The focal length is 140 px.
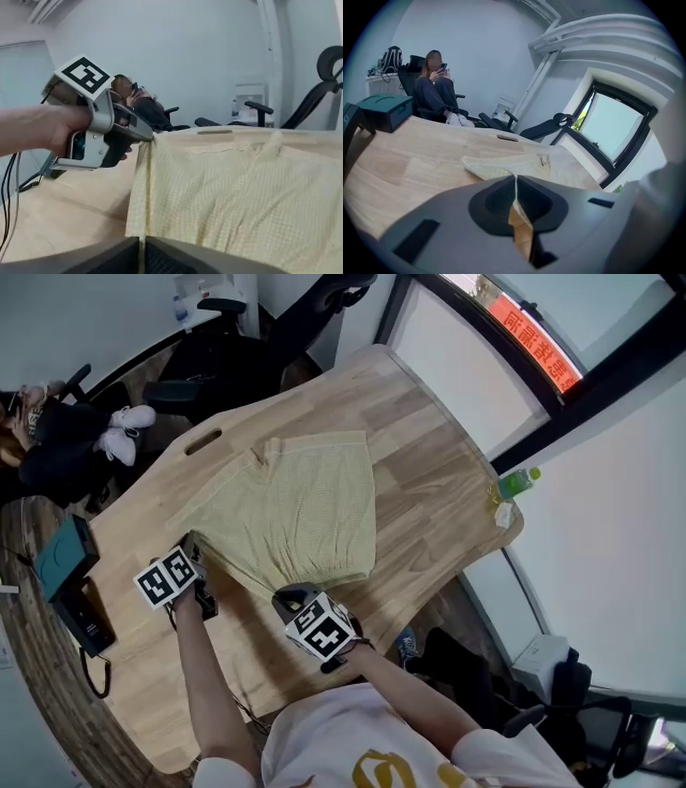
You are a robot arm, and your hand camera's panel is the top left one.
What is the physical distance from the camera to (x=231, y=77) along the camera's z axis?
5.416ft

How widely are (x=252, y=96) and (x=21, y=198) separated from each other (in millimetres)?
2116

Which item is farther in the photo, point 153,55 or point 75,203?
point 153,55

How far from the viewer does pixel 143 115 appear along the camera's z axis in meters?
1.007

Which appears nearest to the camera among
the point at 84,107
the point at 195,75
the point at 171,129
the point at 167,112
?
the point at 84,107

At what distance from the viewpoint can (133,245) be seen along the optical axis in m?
0.080

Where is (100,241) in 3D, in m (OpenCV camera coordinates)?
(-0.110, 0.166, 0.170)

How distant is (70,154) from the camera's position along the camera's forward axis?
0.150 meters

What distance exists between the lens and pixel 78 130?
162mm

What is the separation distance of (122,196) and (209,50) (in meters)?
1.828

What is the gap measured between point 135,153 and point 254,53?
1.780m

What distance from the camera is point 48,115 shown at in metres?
0.138

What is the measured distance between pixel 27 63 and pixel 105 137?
293.2 centimetres

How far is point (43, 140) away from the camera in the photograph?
133 millimetres

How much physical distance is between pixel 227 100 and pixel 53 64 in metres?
3.006

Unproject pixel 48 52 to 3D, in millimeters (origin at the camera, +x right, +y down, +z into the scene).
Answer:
(-2173, -1751, 1979)

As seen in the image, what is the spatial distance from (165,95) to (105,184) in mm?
1751

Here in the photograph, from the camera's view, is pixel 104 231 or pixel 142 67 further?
pixel 142 67

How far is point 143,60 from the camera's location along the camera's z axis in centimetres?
181.2

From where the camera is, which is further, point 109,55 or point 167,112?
point 109,55

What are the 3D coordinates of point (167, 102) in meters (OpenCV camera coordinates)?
(-0.044, -0.475, 1.958)

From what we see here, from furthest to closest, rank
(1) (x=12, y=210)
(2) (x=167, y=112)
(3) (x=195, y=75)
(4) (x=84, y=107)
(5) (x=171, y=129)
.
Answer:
1. (3) (x=195, y=75)
2. (2) (x=167, y=112)
3. (5) (x=171, y=129)
4. (1) (x=12, y=210)
5. (4) (x=84, y=107)

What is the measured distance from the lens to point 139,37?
1.696 metres
